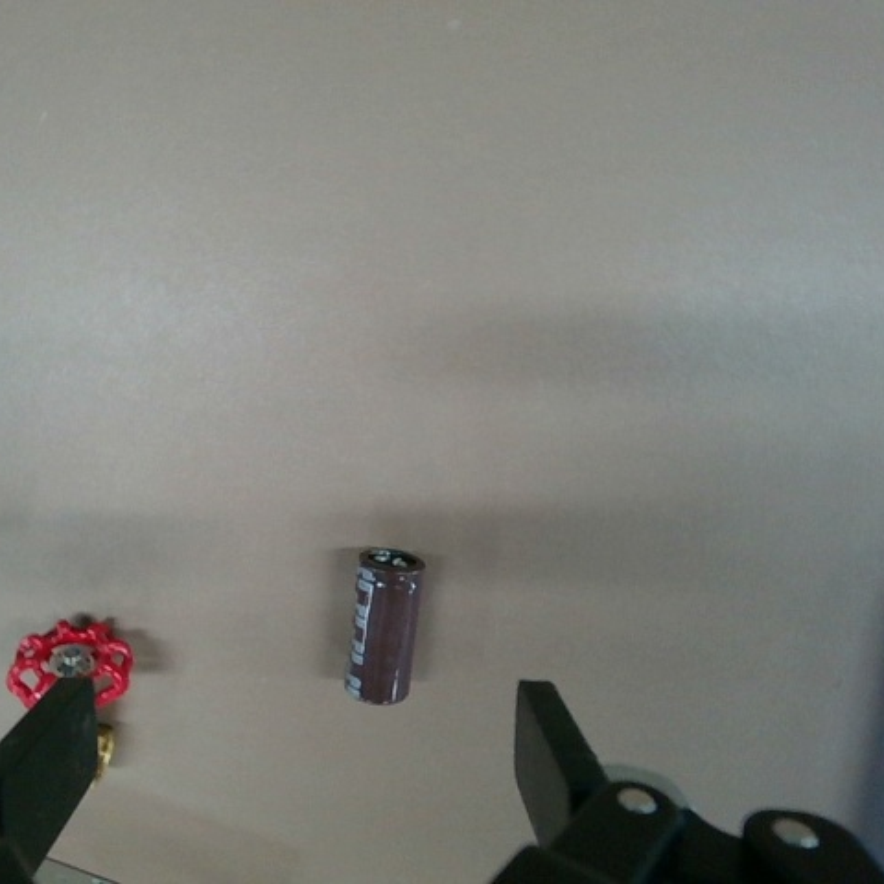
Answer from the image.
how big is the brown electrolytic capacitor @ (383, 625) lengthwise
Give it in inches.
I'd put the brown electrolytic capacitor @ (383, 625) at 2.6 in.
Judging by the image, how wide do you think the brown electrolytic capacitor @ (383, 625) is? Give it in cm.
Best guess: 2.6 cm.
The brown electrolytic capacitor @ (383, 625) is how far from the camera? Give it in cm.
Estimated at 30.1 cm.
